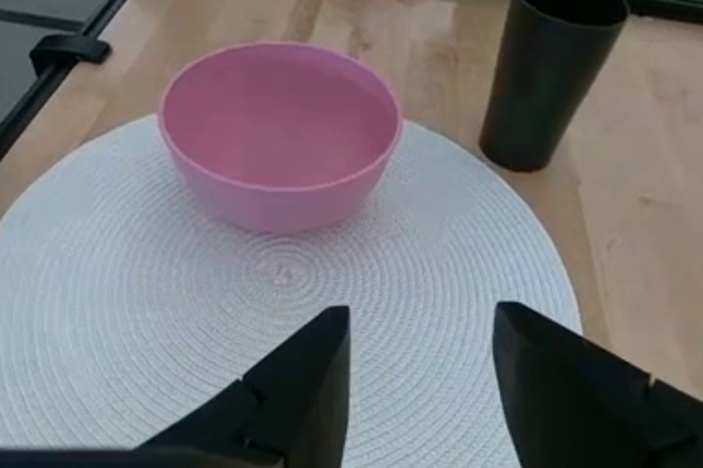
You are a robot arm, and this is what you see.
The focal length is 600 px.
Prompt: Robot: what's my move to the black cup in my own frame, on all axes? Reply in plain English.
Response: Estimate: 4.0 in to the right, 0.9 in up and 12.2 in forward.

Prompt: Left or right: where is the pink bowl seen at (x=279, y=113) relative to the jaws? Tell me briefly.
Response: Left, judging by the image.

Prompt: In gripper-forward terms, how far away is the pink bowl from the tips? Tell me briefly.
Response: Approx. 13.2 in.

